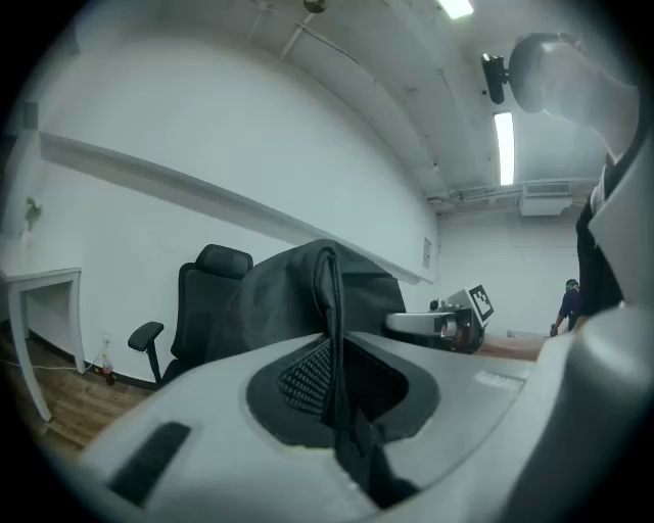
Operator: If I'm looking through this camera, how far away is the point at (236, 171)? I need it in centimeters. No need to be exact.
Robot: 84
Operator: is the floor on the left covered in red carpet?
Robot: no, it's a brown wood-look floor.
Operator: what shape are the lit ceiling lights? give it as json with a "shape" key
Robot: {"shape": "rectangular"}
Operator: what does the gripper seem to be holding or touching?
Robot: some black fabric, maybe a bag
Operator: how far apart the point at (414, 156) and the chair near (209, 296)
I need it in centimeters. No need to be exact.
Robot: 301
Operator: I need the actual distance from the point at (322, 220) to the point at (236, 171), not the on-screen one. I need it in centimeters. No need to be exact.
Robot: 73
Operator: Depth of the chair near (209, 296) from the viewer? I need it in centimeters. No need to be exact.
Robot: 81
